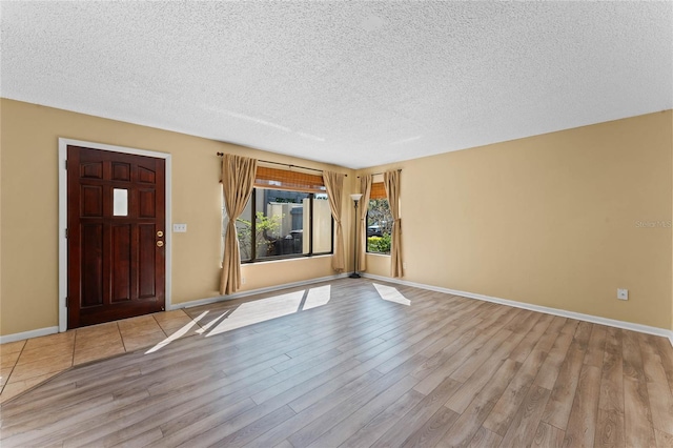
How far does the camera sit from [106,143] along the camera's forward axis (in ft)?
11.7

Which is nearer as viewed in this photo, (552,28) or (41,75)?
(552,28)

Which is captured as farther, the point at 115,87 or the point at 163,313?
the point at 163,313

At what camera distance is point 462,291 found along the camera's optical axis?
193 inches

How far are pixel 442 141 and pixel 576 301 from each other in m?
2.93

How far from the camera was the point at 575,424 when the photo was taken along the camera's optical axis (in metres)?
1.82

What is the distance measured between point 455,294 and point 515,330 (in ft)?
5.11

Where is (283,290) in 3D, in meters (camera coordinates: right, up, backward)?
(-0.99, -1.24, -5.13)

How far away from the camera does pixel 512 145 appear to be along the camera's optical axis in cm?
432

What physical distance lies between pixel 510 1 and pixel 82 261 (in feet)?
16.0

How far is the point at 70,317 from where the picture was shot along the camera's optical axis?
10.9ft

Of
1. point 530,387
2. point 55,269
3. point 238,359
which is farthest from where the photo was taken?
point 55,269

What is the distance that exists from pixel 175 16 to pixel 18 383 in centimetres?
310

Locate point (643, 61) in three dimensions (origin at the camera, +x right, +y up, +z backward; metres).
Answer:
(2.50, 1.33, -2.25)

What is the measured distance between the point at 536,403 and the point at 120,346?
12.6ft

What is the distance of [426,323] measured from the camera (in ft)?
11.7

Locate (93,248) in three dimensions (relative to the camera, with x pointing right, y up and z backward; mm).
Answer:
(-3064, -311, -3467)

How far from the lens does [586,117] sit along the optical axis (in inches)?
134

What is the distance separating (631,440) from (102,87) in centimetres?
504

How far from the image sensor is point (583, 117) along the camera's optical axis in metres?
3.40

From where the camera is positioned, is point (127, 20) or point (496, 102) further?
point (496, 102)

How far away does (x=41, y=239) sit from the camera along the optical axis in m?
3.18

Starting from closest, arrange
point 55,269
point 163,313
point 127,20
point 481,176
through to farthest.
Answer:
point 127,20 → point 55,269 → point 163,313 → point 481,176
